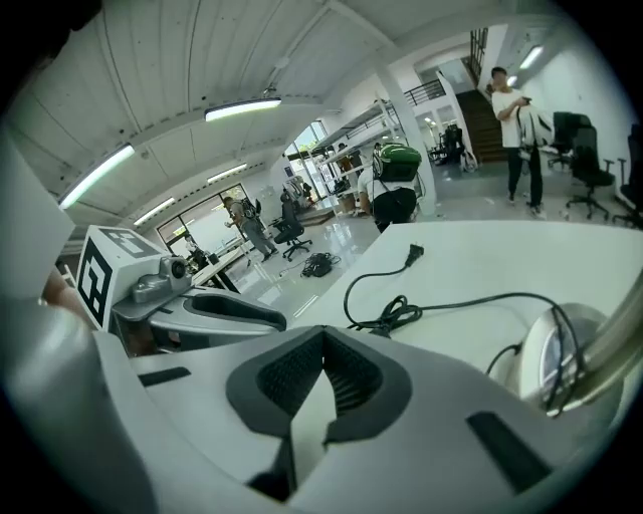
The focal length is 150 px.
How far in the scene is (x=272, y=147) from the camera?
3.730 metres

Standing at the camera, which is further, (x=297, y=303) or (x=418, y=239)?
(x=297, y=303)

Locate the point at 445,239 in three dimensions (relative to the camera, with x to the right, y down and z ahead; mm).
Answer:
(244, -30, 257)

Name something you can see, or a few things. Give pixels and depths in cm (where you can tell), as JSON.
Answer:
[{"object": "plug", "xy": [414, 251], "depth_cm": 25.4}, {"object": "white table", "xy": [483, 264]}]

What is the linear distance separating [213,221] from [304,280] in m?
4.456

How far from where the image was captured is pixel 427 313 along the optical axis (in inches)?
6.35

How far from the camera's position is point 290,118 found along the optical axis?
9.581 ft

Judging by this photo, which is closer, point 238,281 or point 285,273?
point 285,273

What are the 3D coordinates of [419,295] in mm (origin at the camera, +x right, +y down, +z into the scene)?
(134, 59, 190)

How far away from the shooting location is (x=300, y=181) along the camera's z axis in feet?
16.082

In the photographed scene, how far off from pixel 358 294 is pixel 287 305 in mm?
1619

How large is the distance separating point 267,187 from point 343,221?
122.74 inches

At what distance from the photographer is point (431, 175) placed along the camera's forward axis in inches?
84.11

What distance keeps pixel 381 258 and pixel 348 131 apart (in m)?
3.436

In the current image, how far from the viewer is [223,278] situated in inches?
60.77

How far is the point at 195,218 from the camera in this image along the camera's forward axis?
13.551 feet

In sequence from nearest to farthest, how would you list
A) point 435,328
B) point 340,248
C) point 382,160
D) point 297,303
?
1. point 435,328
2. point 382,160
3. point 297,303
4. point 340,248

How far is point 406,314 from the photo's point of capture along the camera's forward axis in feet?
0.555
